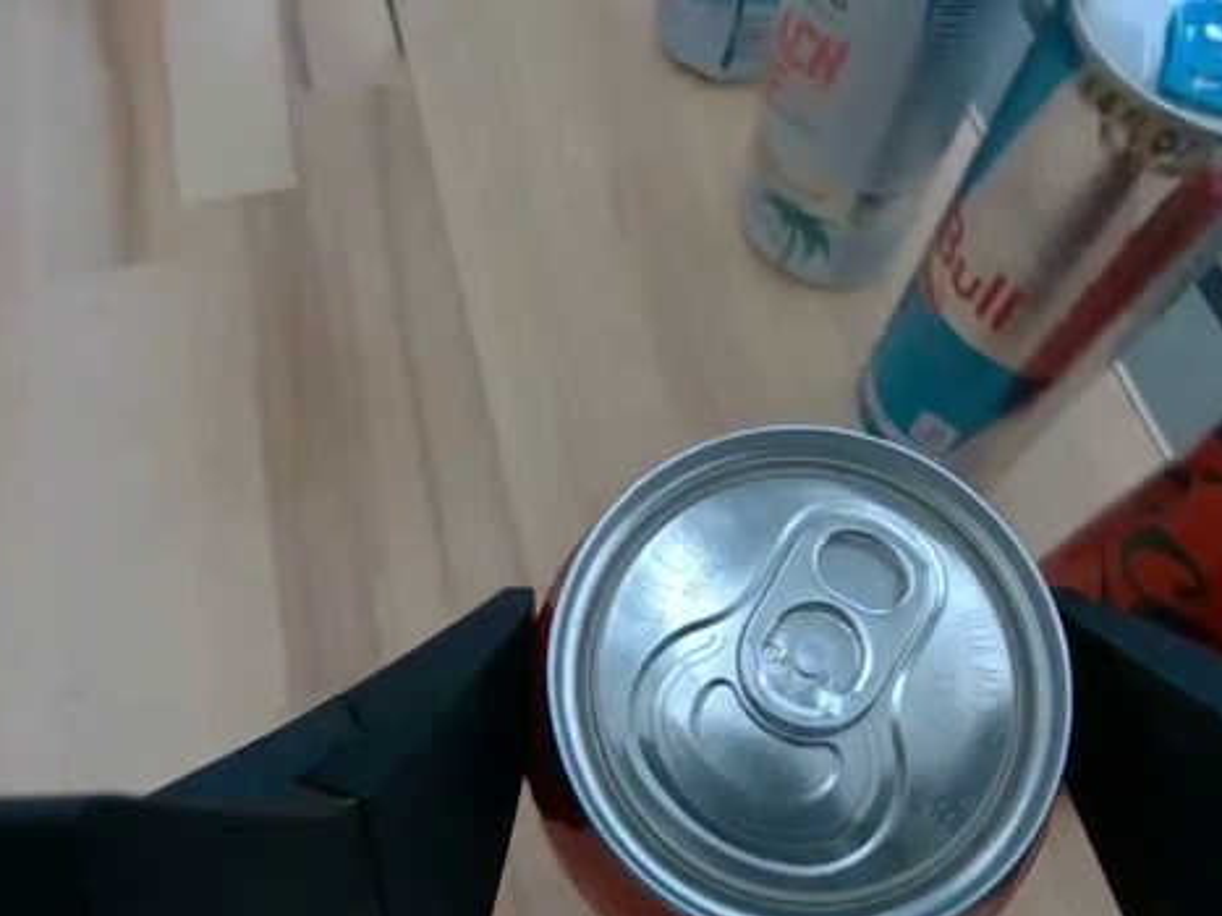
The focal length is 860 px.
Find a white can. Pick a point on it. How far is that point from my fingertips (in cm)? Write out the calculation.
Where the fingertips would meet: pixel (800, 622), depth ≈ 10.9 cm
White can: pixel (877, 61), depth ≈ 19.5 cm
Forward = object depth - fingertip depth = 19.5 - 10.9 = 8.6 cm
Right of the fingertips ≈ 2.6 cm
Down from the fingertips ≈ -11.4 cm
Distance = √(forward² + right² + down²) = √(8.6² + 2.6² + (-11.4)²) = 14.5 cm
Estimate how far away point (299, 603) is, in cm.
26.3
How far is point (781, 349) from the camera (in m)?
0.27
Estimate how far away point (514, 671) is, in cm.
8.9
